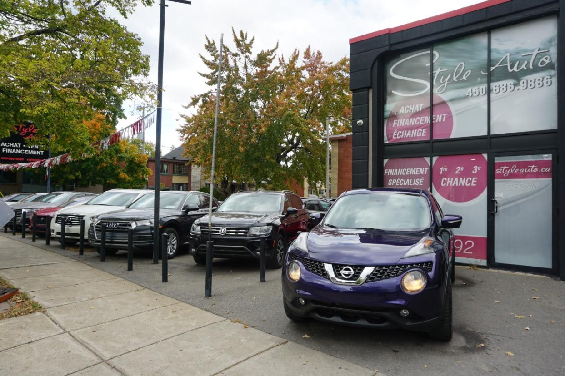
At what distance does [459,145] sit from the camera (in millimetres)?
8532

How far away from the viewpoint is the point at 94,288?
6.22 meters

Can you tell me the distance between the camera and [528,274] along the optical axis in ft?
24.3

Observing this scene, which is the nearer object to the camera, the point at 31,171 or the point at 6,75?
the point at 6,75

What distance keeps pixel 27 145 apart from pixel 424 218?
11.7m

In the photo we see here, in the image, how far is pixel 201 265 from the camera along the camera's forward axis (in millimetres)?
8275

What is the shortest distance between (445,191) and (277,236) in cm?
419

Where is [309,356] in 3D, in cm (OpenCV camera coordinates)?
(27, 166, 365)

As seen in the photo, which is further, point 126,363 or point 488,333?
point 488,333

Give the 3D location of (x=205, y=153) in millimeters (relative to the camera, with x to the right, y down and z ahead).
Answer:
(-4582, -2049, 22136)

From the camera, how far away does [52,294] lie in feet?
19.0

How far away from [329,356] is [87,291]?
14.1 ft

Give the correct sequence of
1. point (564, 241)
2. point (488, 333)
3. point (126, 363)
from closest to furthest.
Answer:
point (126, 363), point (488, 333), point (564, 241)

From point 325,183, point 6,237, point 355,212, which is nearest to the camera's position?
point 355,212

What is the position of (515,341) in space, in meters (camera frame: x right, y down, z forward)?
(2.56, 1.69, 4.08)

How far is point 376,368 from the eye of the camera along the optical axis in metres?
3.41

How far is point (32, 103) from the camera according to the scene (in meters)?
8.37

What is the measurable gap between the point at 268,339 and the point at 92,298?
3149 millimetres

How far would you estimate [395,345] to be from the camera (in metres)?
3.92

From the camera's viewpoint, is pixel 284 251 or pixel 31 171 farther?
pixel 31 171

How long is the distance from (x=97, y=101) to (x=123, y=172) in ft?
78.3

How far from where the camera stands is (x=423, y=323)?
139 inches

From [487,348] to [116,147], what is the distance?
32.1 m
